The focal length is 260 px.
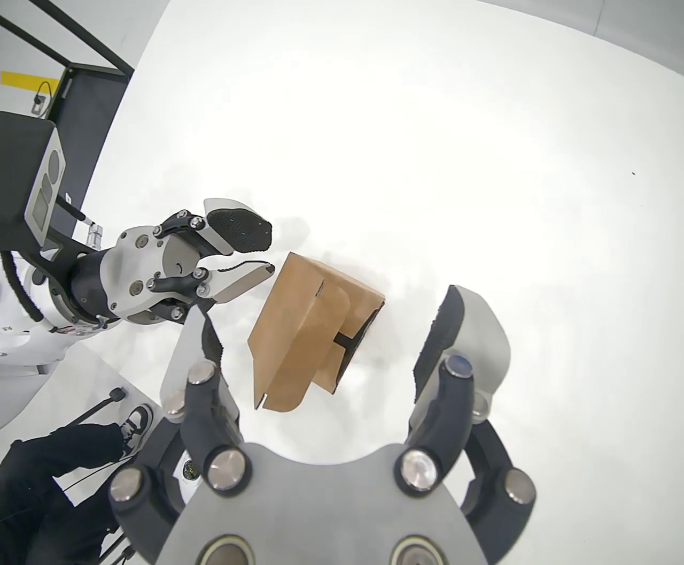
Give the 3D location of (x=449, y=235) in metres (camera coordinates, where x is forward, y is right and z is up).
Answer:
(0.261, 0.123, 0.047)

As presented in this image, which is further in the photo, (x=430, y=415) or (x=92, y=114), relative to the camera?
(x=92, y=114)

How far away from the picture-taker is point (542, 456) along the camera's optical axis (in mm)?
231

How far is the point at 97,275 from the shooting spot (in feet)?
0.621

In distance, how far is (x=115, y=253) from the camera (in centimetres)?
19.3

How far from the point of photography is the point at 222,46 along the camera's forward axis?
13.22 inches

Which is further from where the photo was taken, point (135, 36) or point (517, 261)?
point (135, 36)

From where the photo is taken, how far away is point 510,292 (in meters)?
0.244

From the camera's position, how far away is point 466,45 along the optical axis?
25.8 centimetres

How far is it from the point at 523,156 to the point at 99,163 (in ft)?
1.869

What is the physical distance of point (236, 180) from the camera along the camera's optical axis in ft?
1.067

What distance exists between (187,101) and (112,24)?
64.11 inches

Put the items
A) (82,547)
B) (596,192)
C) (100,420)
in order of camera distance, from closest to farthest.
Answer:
1. (596,192)
2. (82,547)
3. (100,420)

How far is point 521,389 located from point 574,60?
342 millimetres

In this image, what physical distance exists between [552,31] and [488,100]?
0.357ft

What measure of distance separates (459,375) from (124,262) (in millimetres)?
227

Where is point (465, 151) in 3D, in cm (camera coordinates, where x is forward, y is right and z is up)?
(25.8, 14.2, 13.6)

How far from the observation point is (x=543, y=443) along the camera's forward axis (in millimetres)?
231

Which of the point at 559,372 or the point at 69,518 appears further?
the point at 69,518

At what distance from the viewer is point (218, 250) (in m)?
0.226

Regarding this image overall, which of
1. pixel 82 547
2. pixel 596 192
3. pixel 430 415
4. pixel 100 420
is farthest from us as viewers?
pixel 100 420

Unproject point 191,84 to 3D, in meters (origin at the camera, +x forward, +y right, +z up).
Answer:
(0.346, -0.193, 0.278)

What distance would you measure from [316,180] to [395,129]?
105 millimetres
